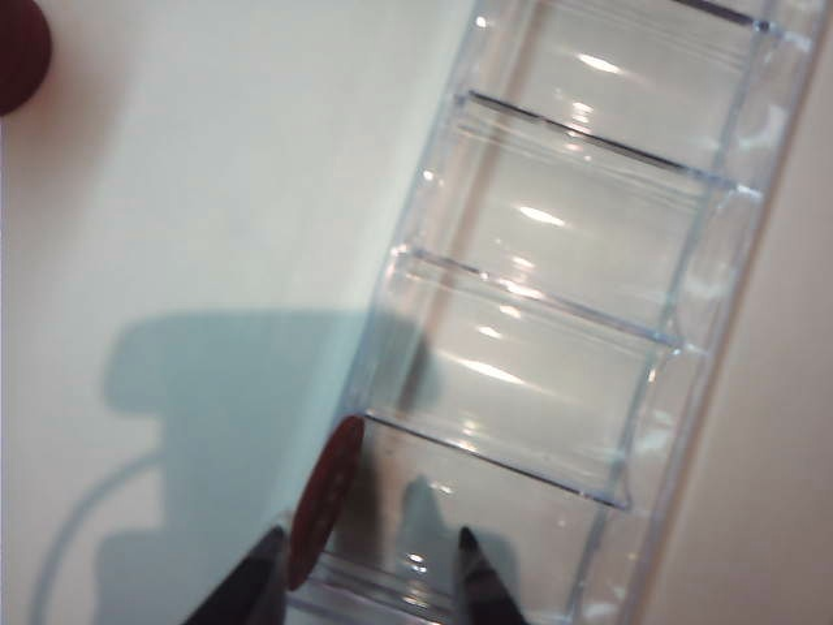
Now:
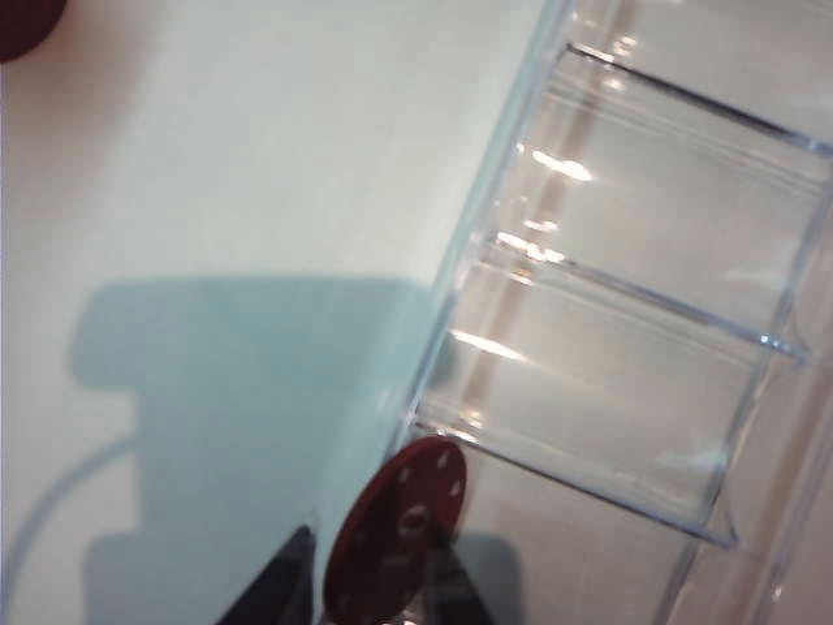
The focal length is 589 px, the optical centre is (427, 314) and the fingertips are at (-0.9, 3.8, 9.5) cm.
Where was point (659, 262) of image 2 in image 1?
[562, 271]
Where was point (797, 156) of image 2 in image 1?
[675, 177]
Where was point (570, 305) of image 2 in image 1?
[489, 309]
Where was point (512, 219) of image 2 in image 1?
[435, 239]
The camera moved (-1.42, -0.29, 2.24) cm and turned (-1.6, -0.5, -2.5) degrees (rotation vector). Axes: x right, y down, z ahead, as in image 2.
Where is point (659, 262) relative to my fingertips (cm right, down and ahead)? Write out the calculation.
In image 1: (562, 271)
Lens distortion: small
Corrected for the turn = (562, 271) rotated by (1.6, 0.5, 2.5) degrees = (570, 260)
Disparity in x = 570 − 659 = -89 px
Pixels from centre = 570 − 427 = 143 px
Depth = (focal length × move right − pixels from centre × move ahead) / disparity = (589 × (-1.42) − 143 × 2.24) / (-89) = (-836.38 − 320.32) / (-89) = -1156.7 / (-89) = 13.0 cm
Right of the camera = (x − centre x) × depth / focal length = (659 − 427) × 13.0 / 589 = 5.1 cm
Down from the camera = (y − centre y) × depth / focal length = (262 − 314) × 13.0 / 589 = -1.1 cm
From the fingertips = (right, down, depth) − fingertips = (5.1, -1.1, 13.0) − (-0.9, 3.8, 9.5) = (6.0, -4.9, 3.5) cm
Between the fingers? no
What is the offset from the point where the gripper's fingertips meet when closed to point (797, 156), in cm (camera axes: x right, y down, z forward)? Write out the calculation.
In image 1: (675, 177)
Lens distortion: small
Corrected for the turn = (675, 177) rotated by (1.6, 0.5, 2.5) degrees = (689, 170)
Disparity in x = 689 − 797 = -108 px
Pixels from centre = 689 − 427 = 262 px
Depth = (focal length × move right − pixels from centre × move ahead) / disparity = (589 × (-1.42) − 262 × 2.24) / (-108) = (-836.38 − 586.88) / (-108) = -1423.26 / (-108) = 13.2 cm
Right of the camera = (x − centre x) × depth / focal length = (797 − 427) × 13.2 / 589 = 8.3 cm
Down from the camera = (y − centre y) × depth / focal length = (156 − 314) × 13.2 / 589 = -3.5 cm
From the fingertips = (right, down, depth) − fingertips = (8.3, -3.5, 13.2) − (-0.9, 3.8, 9.5) = (9.2, -7.3, 3.7) cm
Between the fingers? no
